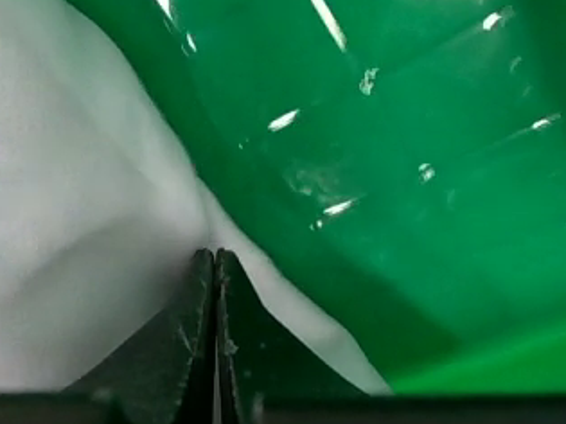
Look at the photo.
For this image, determine the depth of the surface at column 205, row 351.
0.095 m
Depth of the surface at column 313, row 167 from the viewer?
0.150 m
Which has the lower depth value, the surface at column 459, row 304 or the surface at column 185, row 160?
the surface at column 185, row 160
What distance separates the surface at column 137, row 144 from the camera?
0.122 m
What depth does the camera see the surface at column 157, row 284 at?
0.128 m
Distance, the surface at column 518, row 31 to the surface at column 205, row 351?
0.084 m
